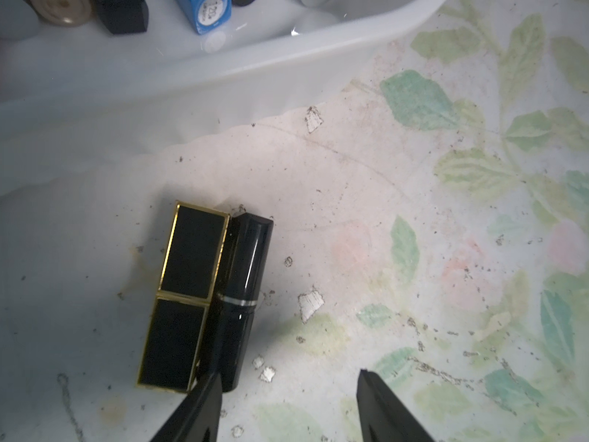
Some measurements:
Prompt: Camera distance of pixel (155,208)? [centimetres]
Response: 11.8 centimetres.

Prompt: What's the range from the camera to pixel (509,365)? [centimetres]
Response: 15.8 centimetres.

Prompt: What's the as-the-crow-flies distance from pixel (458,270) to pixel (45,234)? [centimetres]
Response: 21.8 centimetres.

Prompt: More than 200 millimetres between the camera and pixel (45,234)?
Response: No.

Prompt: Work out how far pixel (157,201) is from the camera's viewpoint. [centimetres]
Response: 11.9 centimetres.

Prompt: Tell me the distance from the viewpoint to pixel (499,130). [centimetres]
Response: 16.0 centimetres.

